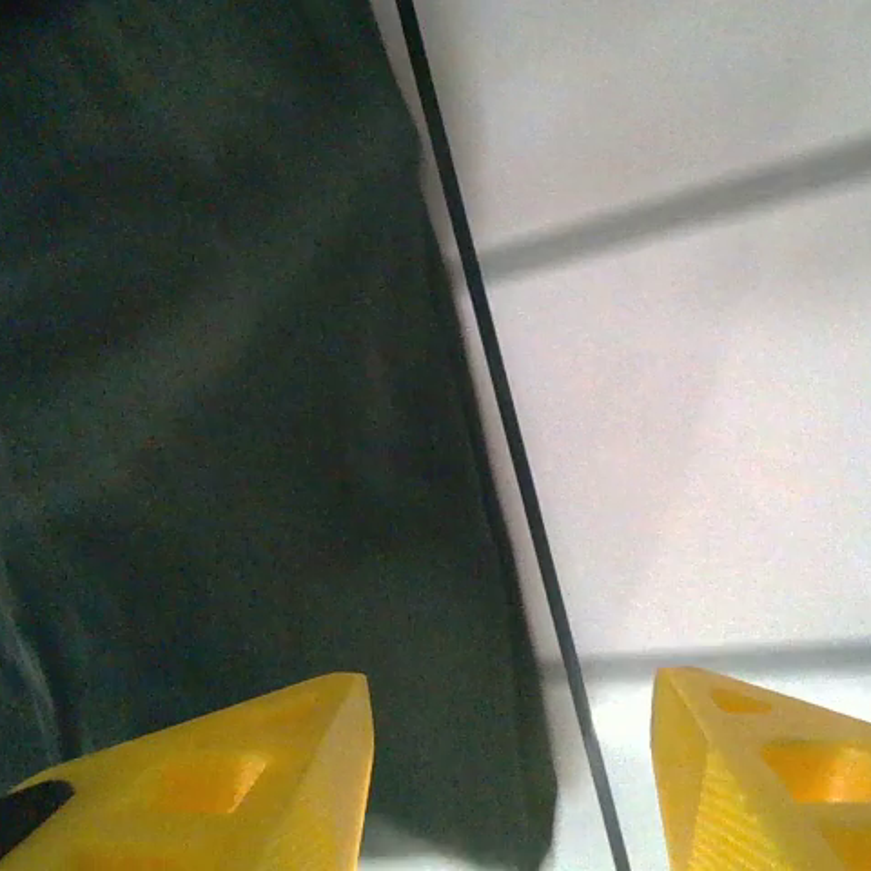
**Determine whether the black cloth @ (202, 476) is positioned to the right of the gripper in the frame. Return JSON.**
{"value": false}

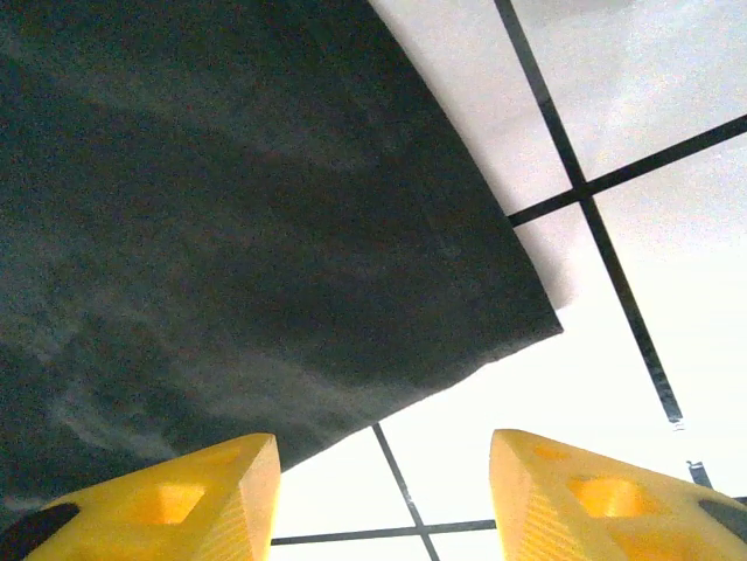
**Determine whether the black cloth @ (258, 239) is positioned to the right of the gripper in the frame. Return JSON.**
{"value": false}

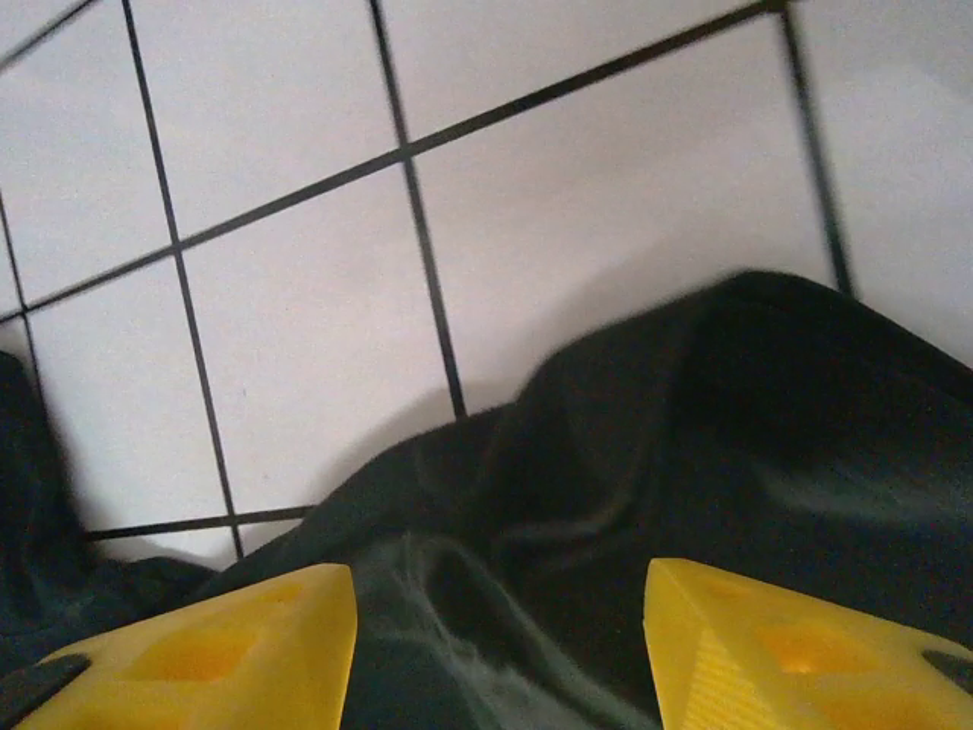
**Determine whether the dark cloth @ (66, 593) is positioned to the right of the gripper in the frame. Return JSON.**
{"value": false}

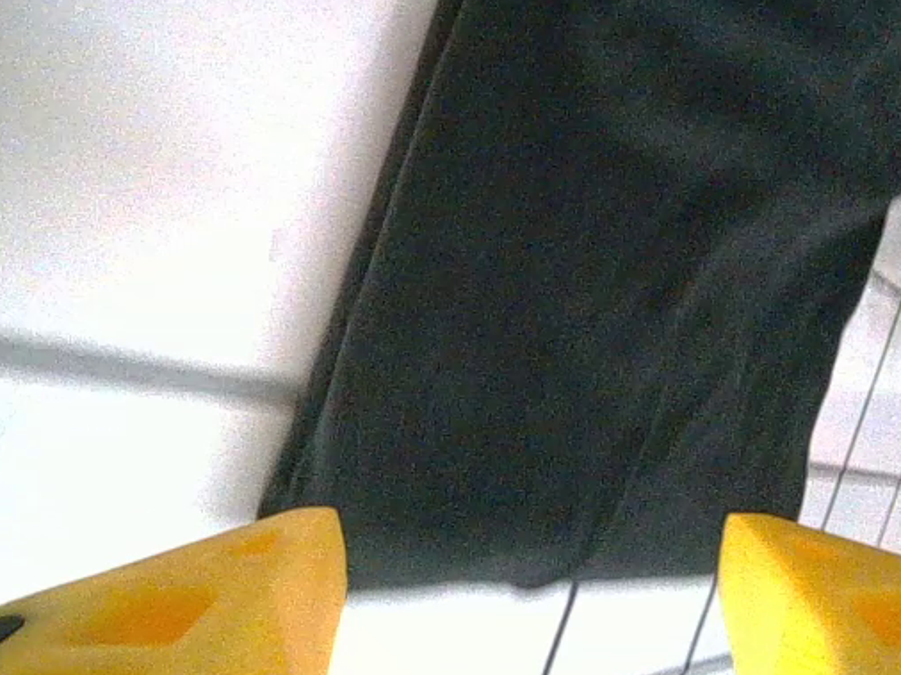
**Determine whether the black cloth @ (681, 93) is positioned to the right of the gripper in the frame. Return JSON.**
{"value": true}

